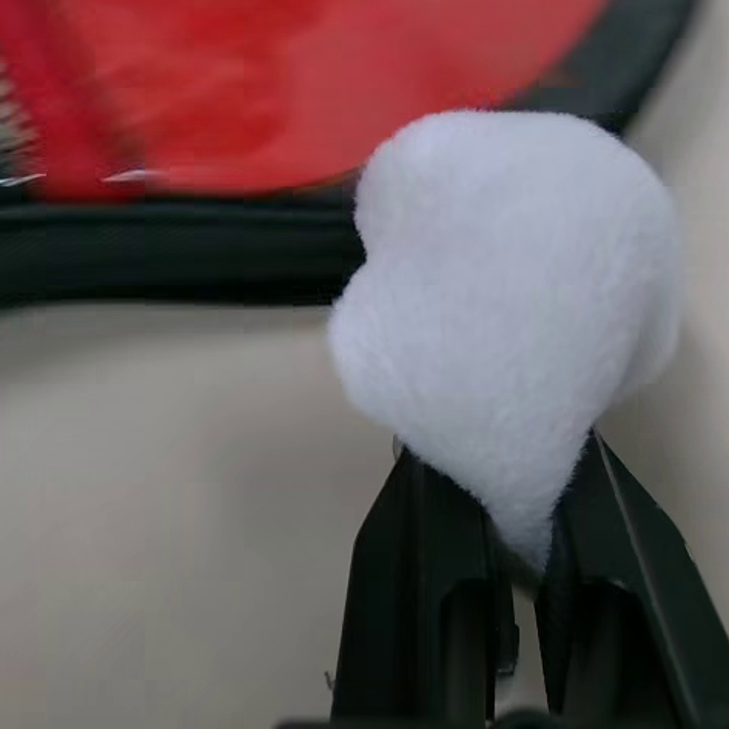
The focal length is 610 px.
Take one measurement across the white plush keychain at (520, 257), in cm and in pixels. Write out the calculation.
Physical size ≈ 4.3 cm
Edges: (407, 446), (599, 128)
Apparent size = sqrt((599 - 407)^2 + (446 - 128)^2) = 371 px
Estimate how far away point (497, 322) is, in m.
0.062
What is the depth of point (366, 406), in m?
0.068
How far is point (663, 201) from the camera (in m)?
0.068
